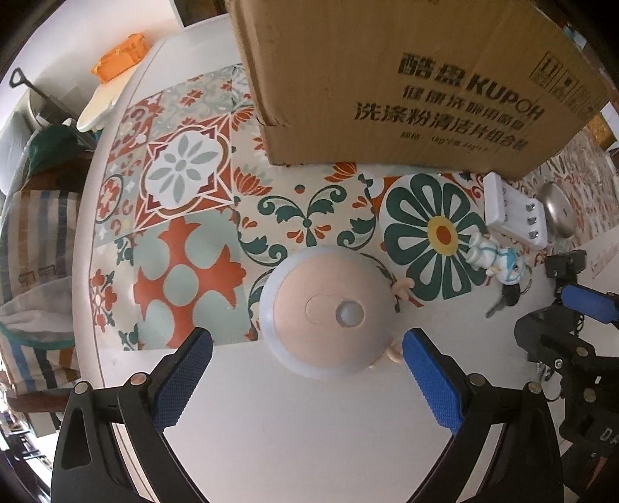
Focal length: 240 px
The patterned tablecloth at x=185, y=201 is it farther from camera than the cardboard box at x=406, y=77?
Yep
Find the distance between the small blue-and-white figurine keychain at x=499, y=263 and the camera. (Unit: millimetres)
Estimated at 122 mm.
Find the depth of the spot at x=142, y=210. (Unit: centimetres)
15.6 cm.
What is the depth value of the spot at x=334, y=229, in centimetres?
It's about 14.8 cm away.
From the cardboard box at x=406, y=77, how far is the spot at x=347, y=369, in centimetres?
Somewhere around 14.0 cm.
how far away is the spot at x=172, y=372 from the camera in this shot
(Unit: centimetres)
About 7.1 cm.
